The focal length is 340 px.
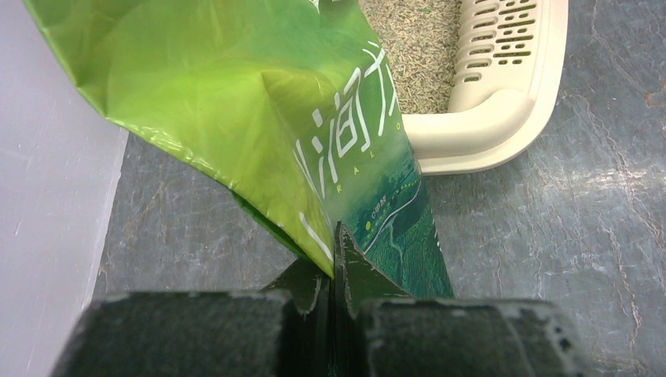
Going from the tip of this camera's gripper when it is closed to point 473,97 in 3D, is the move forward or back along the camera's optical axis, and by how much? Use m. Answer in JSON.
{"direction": "forward", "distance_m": 0.106}

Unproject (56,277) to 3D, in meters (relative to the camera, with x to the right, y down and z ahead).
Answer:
(-0.392, 0.123, 0.467)

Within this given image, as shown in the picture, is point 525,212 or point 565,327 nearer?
point 565,327

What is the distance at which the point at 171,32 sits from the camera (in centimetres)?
8.0

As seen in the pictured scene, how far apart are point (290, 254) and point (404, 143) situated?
0.805ft

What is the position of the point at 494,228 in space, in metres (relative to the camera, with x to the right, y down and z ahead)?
(0.144, 0.037, 0.313)

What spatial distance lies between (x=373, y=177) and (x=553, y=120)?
24.8 cm

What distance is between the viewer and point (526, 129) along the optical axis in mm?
244

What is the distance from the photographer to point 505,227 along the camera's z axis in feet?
1.017

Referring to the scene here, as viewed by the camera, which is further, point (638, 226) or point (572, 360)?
point (638, 226)

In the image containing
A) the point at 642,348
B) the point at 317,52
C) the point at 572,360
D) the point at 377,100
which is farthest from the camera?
the point at 642,348

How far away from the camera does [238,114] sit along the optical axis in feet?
0.268

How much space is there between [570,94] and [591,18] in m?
0.080

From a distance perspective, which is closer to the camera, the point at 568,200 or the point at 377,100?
the point at 377,100

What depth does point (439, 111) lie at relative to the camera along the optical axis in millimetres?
346

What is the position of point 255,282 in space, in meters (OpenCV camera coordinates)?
(-0.097, 0.109, 0.396)

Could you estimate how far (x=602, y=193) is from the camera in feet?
0.942

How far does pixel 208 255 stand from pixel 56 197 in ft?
0.796

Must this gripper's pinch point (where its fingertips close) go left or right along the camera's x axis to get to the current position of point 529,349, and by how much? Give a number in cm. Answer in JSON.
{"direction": "right", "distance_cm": 1.9}

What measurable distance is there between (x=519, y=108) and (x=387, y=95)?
12.7 cm

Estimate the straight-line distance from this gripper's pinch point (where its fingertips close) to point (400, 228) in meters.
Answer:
0.051

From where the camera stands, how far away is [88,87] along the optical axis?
66mm

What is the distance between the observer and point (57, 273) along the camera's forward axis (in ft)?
1.538

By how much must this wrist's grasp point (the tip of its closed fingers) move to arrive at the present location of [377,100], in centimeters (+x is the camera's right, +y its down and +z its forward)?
(1.9, -5.9, 0.5)

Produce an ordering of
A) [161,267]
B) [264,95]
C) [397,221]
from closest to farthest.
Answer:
1. [264,95]
2. [397,221]
3. [161,267]

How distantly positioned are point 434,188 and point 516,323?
32.1 centimetres

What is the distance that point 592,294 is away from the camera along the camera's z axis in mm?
274
